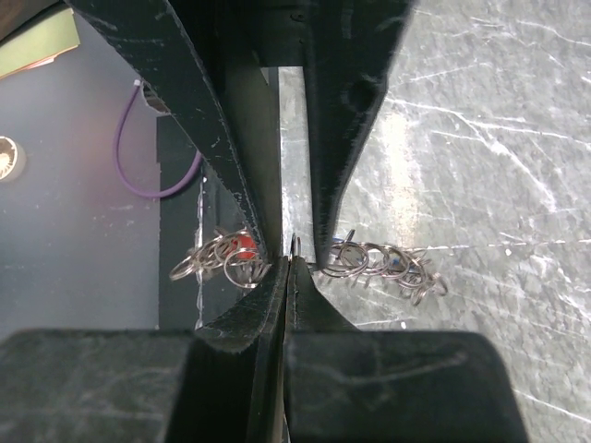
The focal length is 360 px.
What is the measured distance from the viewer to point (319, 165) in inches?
4.16

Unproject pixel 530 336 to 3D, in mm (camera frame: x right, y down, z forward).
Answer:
(244, 125, 384)

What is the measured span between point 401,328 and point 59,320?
0.42 meters

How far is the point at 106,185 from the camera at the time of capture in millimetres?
480

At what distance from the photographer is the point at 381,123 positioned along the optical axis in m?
0.45

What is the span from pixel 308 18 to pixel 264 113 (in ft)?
0.23

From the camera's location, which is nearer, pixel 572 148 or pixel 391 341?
pixel 391 341

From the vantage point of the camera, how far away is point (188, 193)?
461 mm

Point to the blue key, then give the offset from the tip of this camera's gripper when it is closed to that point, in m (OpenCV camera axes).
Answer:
(396, 263), offset (0.113, 0.032, 0.265)

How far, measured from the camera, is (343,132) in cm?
9.6

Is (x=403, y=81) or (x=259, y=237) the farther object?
(x=403, y=81)

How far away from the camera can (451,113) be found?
44.0cm

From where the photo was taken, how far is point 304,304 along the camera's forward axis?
0.09 metres

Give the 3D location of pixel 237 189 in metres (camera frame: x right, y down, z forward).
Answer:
(-0.021, -0.010, 0.118)

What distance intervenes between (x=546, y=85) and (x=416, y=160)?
0.18 m

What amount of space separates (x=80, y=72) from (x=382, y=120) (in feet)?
1.43

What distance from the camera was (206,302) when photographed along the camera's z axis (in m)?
0.43

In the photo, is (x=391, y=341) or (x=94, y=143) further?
(x=94, y=143)
